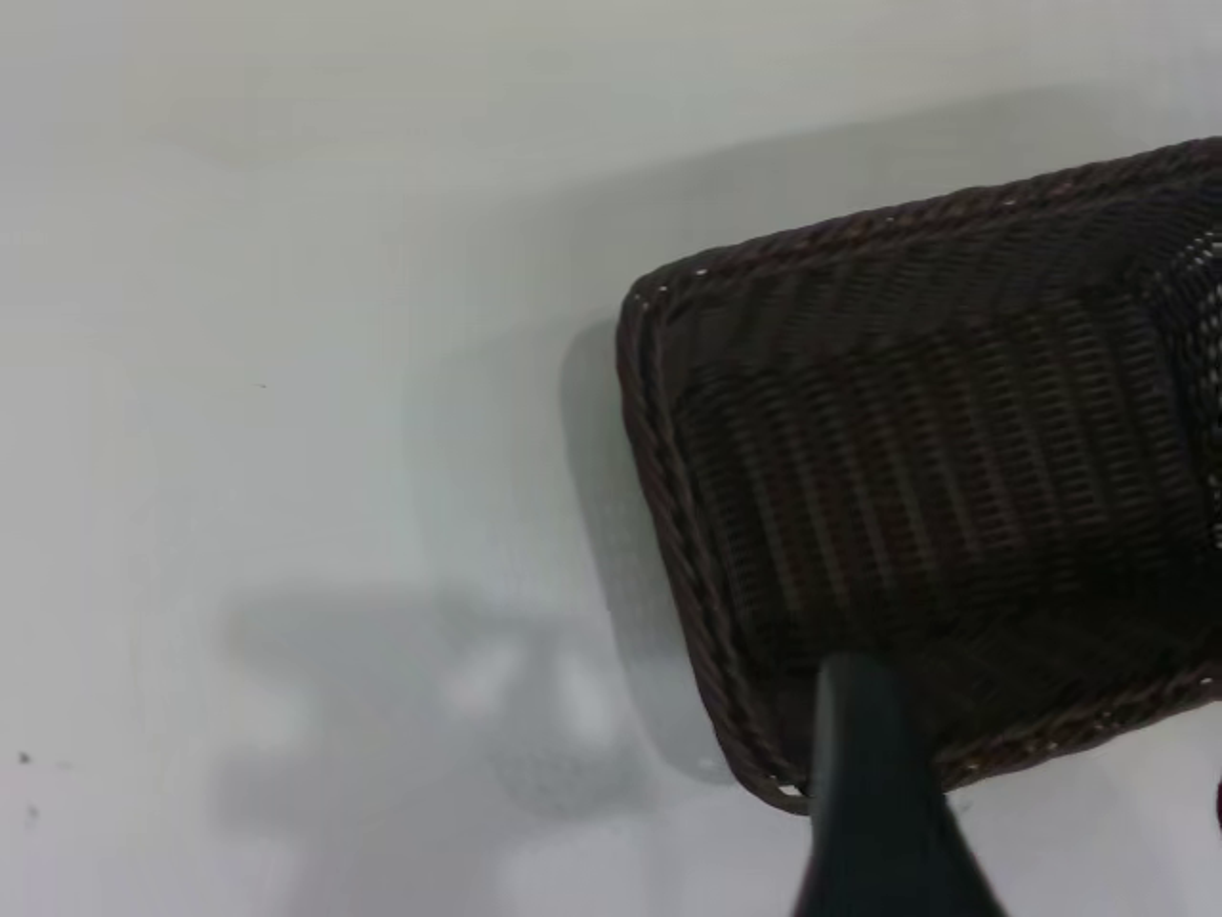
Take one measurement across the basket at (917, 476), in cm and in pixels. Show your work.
Actual span ≈ 20.5 cm
Edges: (905, 202), (1030, 767)
Apparent span = √((1030 - 905)² + (767 - 202)²) = 579 px
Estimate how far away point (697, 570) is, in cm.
39.7
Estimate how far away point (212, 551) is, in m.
0.467
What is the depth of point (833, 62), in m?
0.545
